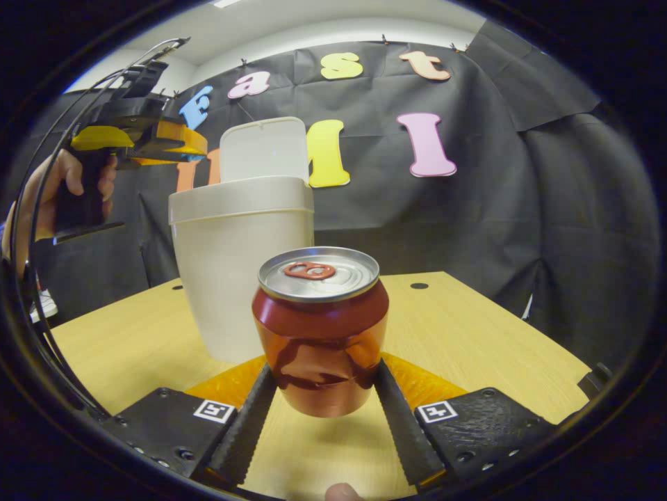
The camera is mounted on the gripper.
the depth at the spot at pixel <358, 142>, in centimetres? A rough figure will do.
70 centimeters, roughly.

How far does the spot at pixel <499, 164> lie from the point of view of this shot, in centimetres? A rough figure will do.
59 centimeters or so.

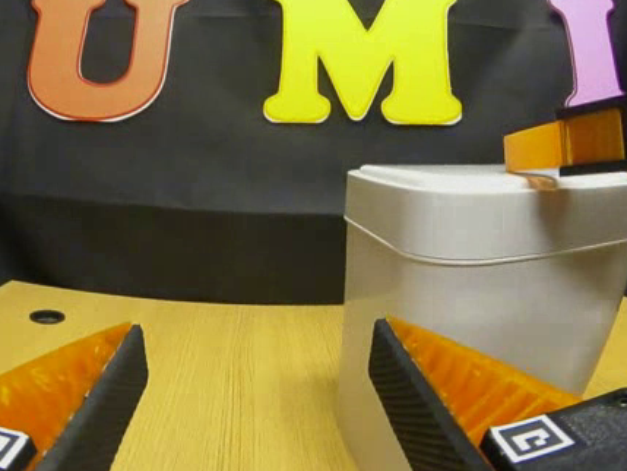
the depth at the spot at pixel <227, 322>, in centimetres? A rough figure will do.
66 centimeters, roughly.

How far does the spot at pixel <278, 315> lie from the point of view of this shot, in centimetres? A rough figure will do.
71 centimeters or so.

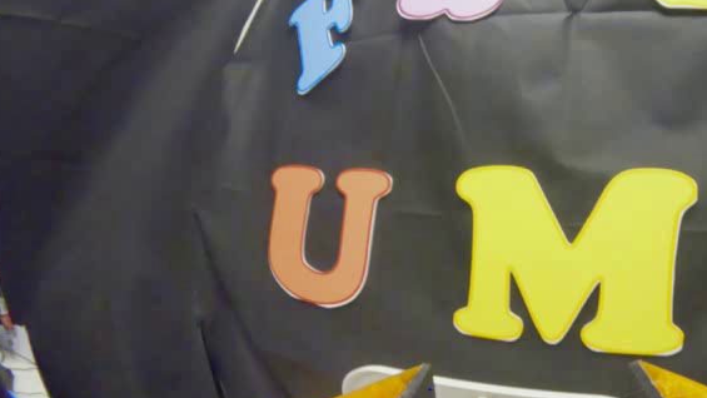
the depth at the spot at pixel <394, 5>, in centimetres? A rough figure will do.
77 centimeters, roughly.

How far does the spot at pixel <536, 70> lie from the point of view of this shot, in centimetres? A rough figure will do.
54 centimeters or so.

